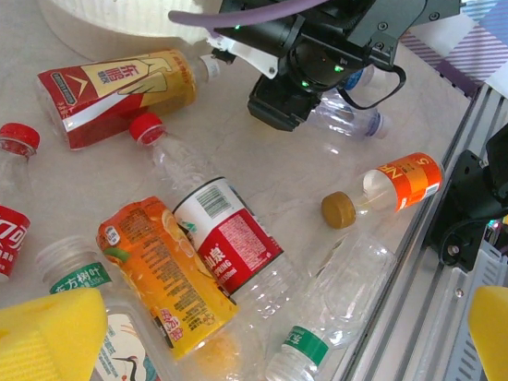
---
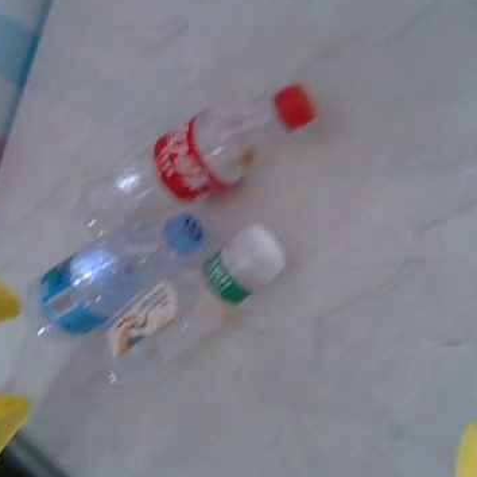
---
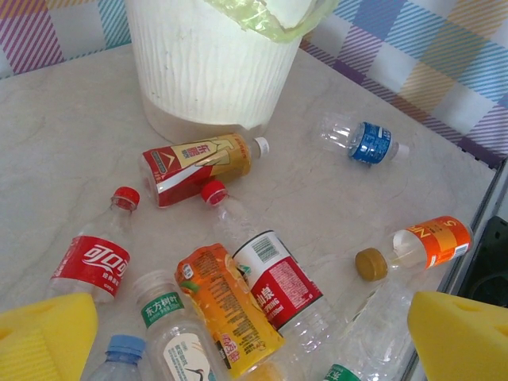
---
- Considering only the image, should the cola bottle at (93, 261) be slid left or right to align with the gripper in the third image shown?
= right
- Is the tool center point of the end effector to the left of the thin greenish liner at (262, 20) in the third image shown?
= Yes.
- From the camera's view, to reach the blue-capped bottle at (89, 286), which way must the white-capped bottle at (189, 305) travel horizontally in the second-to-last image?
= left
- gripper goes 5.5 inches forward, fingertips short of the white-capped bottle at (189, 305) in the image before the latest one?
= Yes.
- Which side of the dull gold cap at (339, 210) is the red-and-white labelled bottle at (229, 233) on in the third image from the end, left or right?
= left
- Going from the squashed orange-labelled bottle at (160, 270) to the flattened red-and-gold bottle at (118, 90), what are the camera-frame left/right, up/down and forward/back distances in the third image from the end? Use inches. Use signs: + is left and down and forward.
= (2.3, -6.0, 2.3)
